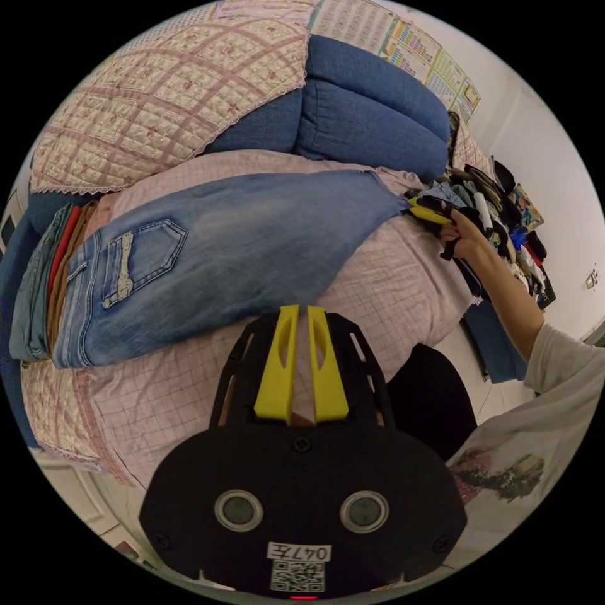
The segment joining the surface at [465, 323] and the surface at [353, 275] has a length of 185 cm.
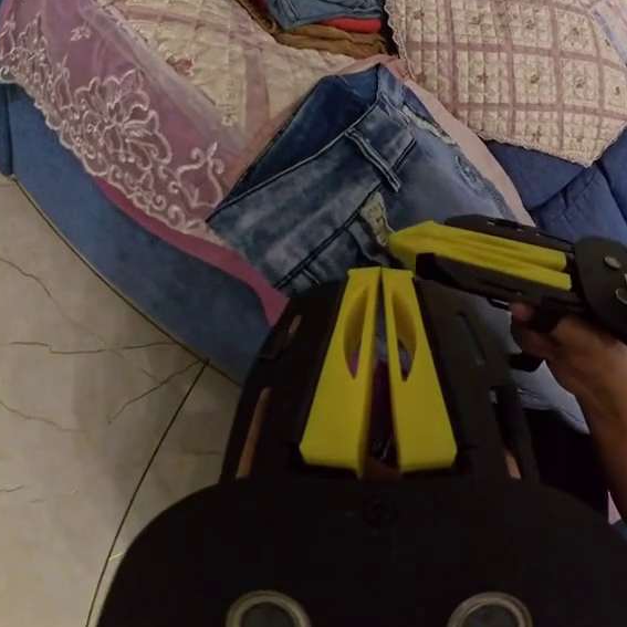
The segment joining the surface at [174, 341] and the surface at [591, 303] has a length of 71 cm.
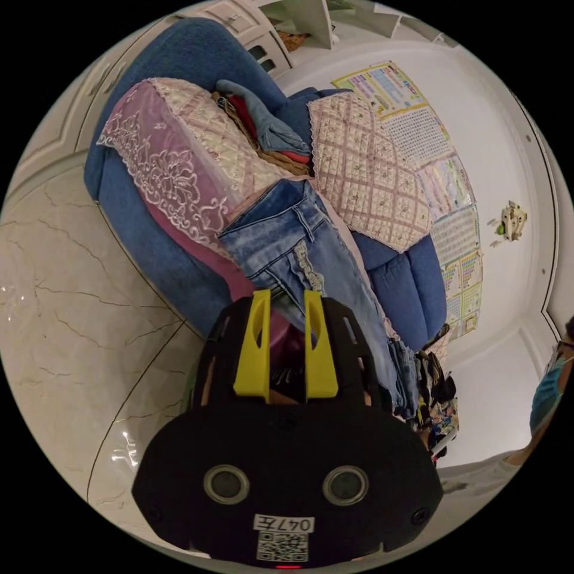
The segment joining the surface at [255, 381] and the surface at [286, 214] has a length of 25 cm.
